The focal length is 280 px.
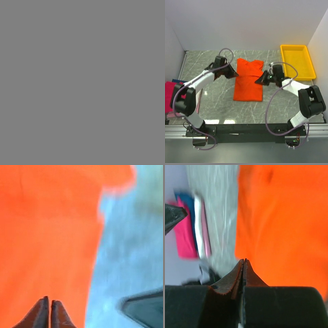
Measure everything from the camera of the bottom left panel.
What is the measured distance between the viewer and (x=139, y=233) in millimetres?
460

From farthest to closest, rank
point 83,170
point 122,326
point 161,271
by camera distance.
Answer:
1. point 161,271
2. point 122,326
3. point 83,170

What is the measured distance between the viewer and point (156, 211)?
0.483 m

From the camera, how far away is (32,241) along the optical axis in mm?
283

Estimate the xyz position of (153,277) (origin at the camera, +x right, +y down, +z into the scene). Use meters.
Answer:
(0.139, 0.061, 0.553)

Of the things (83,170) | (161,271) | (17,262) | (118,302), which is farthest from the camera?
(161,271)

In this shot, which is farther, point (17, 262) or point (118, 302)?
point (118, 302)

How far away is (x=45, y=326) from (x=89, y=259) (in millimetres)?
263

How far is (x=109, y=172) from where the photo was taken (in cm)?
32.8

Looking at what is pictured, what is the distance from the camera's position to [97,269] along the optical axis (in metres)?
0.401

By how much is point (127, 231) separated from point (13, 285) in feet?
0.701

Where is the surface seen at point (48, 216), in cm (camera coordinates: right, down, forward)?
(-3.4, -3.0, 29.1)

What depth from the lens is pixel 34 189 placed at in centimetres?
26.4

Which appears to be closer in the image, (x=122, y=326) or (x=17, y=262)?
(x=17, y=262)

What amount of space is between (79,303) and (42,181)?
178 millimetres

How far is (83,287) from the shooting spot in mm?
373

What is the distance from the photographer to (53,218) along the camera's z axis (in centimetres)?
29.7

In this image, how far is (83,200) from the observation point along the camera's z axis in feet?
1.045

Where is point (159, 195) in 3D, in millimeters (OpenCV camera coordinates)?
(126, -81, 475)

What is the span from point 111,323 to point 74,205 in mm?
250

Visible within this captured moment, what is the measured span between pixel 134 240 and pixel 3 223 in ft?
0.833

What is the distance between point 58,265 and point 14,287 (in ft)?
0.209
